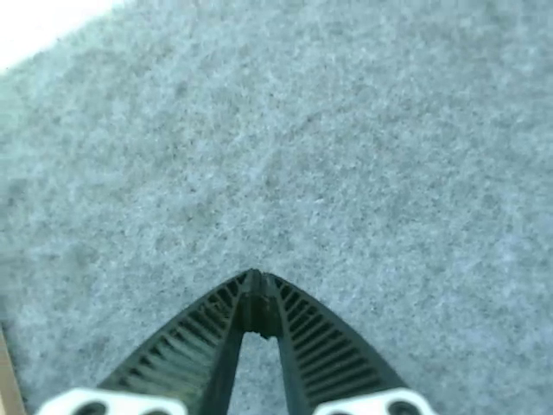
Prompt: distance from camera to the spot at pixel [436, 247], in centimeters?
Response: The spot at pixel [436, 247] sits about 13.5 cm away.

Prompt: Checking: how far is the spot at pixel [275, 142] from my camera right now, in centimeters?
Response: It's 14.9 cm away.

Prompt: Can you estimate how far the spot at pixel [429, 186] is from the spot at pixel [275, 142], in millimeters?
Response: Just about 59 mm.

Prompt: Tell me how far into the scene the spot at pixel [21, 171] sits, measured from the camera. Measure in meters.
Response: 0.162 m, roughly.

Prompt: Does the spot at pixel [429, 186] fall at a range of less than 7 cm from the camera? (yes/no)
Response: No

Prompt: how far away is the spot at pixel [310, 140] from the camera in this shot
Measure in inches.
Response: 5.8 in, roughly.

